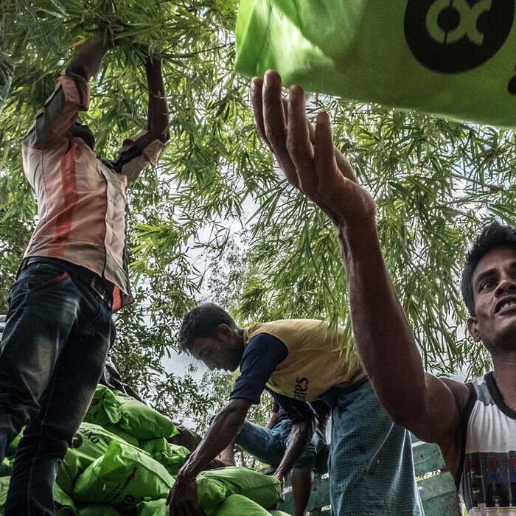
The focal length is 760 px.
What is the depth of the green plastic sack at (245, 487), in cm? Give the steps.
Edge pixels: (197, 496), (281, 484)
True span ≈ 26.7 cm
Span in the image = √((281 - 197)² + (496 - 484)²) = 85 px
Depth = focal length · true span / span in the image = 760 · 26.7 / 85 = 238.7 cm
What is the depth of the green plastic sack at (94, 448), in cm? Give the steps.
Edge pixels: (67, 471), (126, 439)
True span ≈ 19.3 cm
Span in the image = √((126 - 67)² + (471 - 439)²) = 67 px
Depth = focal length · true span / span in the image = 760 · 19.3 / 67 = 218.9 cm
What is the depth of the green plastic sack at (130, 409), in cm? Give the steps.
Edge pixels: (92, 399), (178, 432)
True span ≈ 31.5 cm
Span in the image = √((178 - 92)² + (432 - 399)²) = 92 px
Depth = focal length · true span / span in the image = 760 · 31.5 / 92 = 260.2 cm
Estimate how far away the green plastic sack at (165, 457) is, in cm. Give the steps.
Edge pixels: (139, 441), (177, 471)
True span ≈ 16.6 cm
Span in the image = √((177 - 139)² + (471 - 441)²) = 48 px
Depth = focal length · true span / span in the image = 760 · 16.6 / 48 = 262.8 cm
